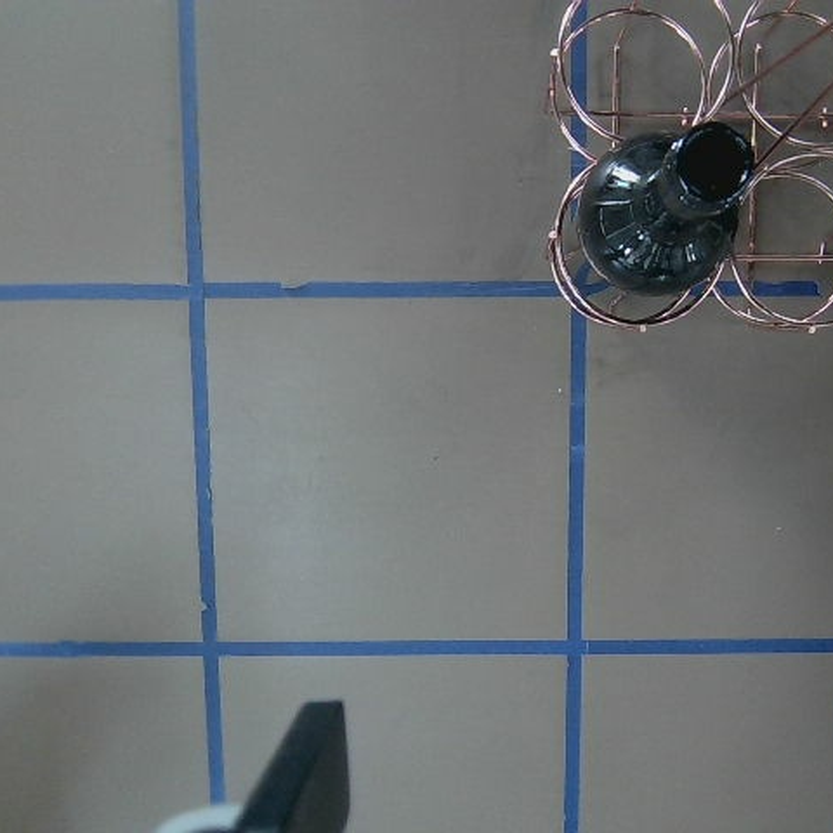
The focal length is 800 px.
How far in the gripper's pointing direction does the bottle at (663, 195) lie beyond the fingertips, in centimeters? 13.9 centimeters.
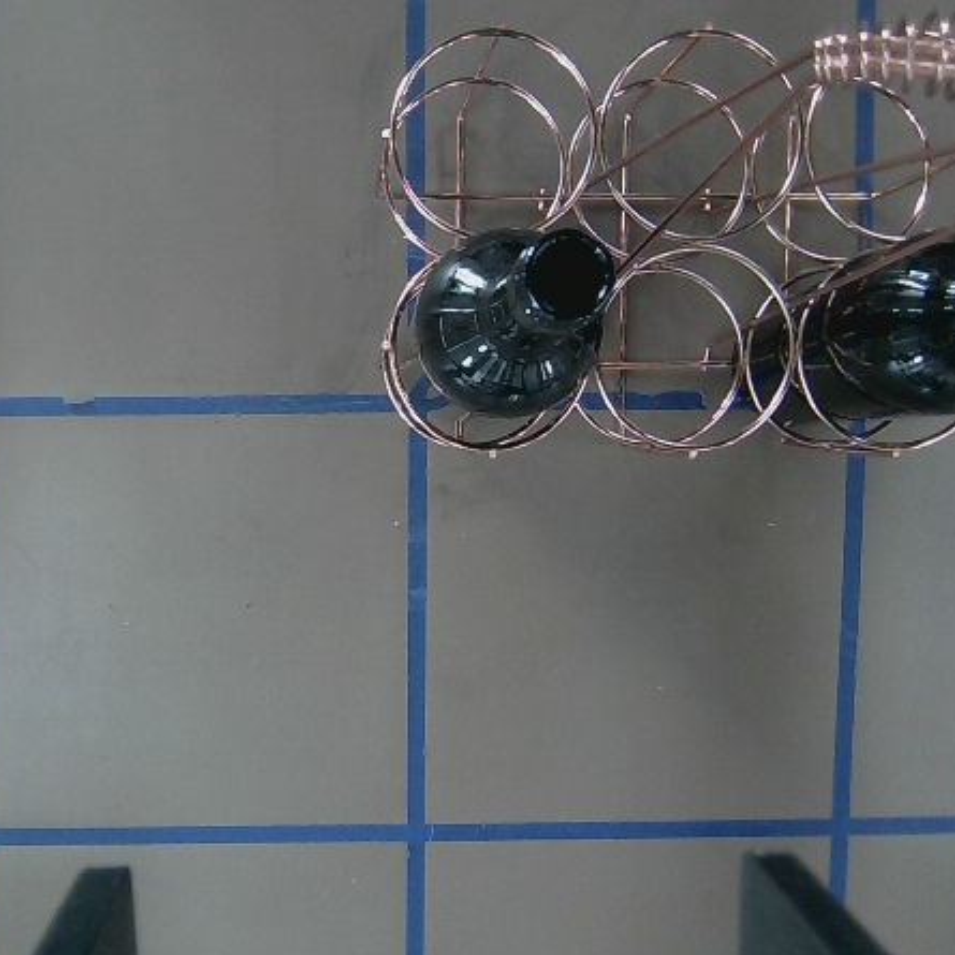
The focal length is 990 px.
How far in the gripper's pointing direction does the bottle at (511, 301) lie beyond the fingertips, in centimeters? 15.3 centimeters.
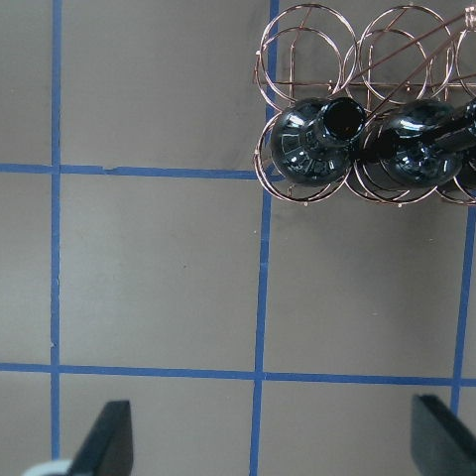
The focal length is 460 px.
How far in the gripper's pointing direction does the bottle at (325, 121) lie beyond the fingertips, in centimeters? 12.2 centimeters.
